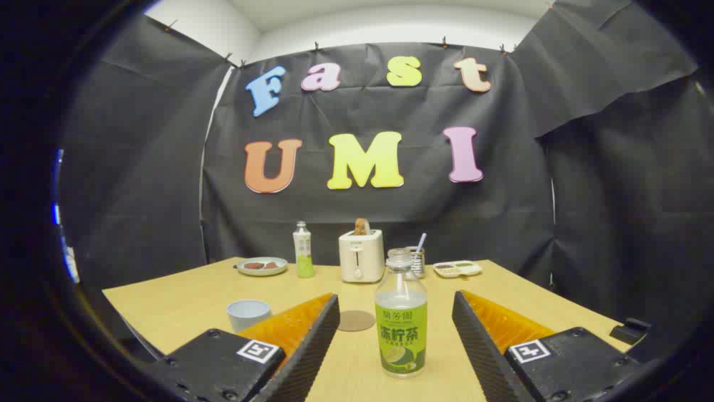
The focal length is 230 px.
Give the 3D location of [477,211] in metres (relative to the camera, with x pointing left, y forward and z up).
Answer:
(-0.515, 0.900, -0.051)

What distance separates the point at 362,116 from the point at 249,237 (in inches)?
34.17

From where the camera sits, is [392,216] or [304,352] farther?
[392,216]

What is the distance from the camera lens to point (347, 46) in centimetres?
111.1

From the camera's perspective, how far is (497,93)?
89.2cm

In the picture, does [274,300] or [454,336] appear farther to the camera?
[274,300]

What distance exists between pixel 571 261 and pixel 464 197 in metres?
0.59

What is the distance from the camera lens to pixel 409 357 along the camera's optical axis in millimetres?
192

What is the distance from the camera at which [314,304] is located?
12.7 centimetres

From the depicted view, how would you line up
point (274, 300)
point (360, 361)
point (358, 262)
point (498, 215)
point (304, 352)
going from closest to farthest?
point (304, 352)
point (360, 361)
point (274, 300)
point (358, 262)
point (498, 215)

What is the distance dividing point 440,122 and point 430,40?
2.462 ft

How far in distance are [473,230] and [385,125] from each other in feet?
2.24

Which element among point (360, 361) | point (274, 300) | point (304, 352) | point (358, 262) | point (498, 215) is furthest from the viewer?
point (498, 215)

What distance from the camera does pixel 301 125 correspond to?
1093 millimetres

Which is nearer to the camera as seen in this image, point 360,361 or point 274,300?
point 360,361

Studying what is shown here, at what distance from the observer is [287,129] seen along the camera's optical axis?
1.10m

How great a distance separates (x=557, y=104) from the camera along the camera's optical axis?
0.62 metres

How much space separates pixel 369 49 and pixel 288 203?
1.10 m

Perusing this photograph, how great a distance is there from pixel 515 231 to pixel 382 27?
1.66 meters

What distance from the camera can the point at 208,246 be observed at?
107.0cm

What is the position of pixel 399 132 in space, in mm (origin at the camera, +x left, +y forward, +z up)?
(-192, 1023, 365)

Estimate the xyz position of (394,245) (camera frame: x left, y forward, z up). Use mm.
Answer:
(-157, 956, -217)

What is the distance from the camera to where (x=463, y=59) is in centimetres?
98.2
